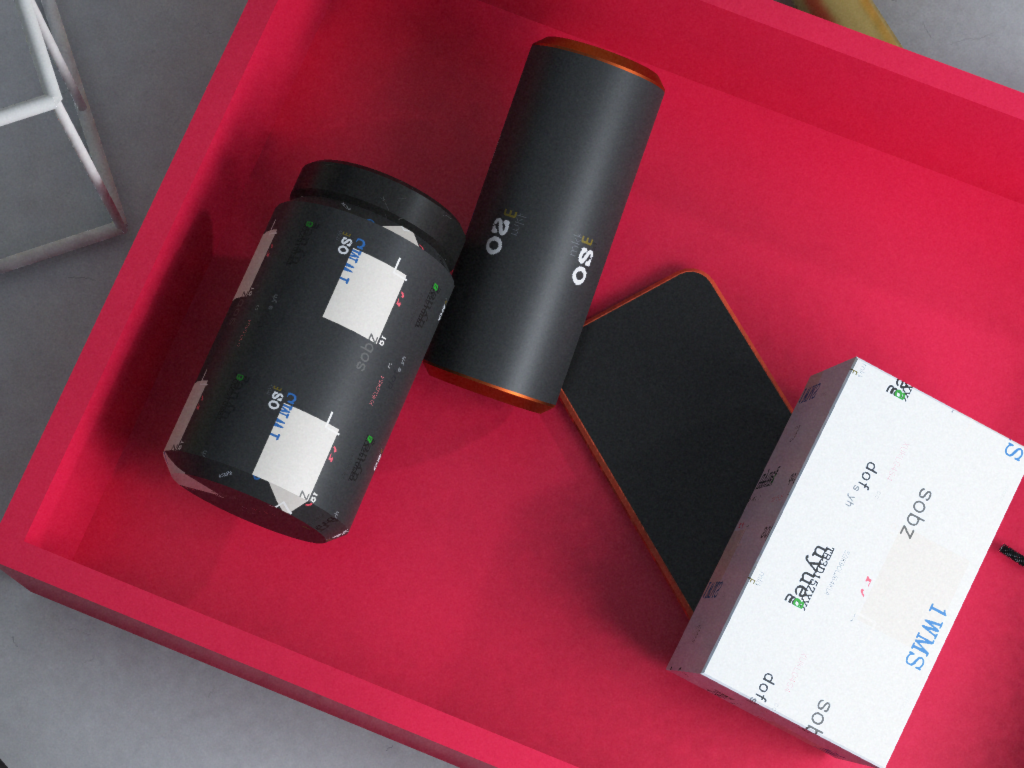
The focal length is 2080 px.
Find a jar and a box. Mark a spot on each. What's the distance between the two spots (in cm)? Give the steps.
Jar: pixel (318, 352), depth: about 72.1 cm
Box: pixel (850, 562), depth: about 72.0 cm
Offset in the image plane: about 19.8 cm
Depth offset = 72.1 - 72.0 = 0.1 cm
Straight-line distance = sqrt(offset in the image plane^2 + depth offset^2) = sqrt(19.8^2 + 0.1^2) = 19.8 cm
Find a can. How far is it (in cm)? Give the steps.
Position in the image: (545, 223)
Edge pixels: (484, 395), (604, 50)
Size in the image = sqrt((604 - 484)^2 + (395 - 50)^2) = 365 px
True size: about 13.3 cm
Distance = focal length * true size / size in the image = 2080 * 13.3 / 365 = 75.8 cm
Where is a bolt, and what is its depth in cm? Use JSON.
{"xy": [1012, 554], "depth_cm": 79.1}
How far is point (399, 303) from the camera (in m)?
0.73
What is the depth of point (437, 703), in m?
0.78
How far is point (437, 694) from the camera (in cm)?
78.2
